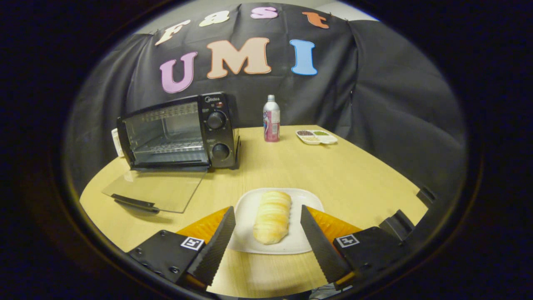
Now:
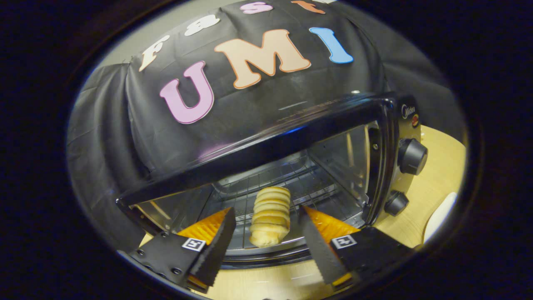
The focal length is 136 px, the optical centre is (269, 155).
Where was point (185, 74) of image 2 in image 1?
[181, 58]
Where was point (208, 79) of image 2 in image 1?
[194, 66]
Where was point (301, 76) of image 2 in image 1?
[259, 78]
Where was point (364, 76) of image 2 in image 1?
[319, 90]
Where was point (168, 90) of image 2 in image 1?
[166, 66]
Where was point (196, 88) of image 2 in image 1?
[184, 70]
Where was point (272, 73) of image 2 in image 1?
[236, 72]
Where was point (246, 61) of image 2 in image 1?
[222, 60]
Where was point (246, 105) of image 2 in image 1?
[209, 90]
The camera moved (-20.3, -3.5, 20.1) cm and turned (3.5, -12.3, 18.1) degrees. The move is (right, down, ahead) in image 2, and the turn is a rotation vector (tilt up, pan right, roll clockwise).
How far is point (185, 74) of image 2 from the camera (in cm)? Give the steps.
In image 1: (181, 58)
Lens distortion: too large to triangulate
Estimated depth ≈ 43.7 cm
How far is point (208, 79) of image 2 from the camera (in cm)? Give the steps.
In image 1: (194, 66)
Lens distortion: too large to triangulate
Estimated depth ≈ 46.1 cm
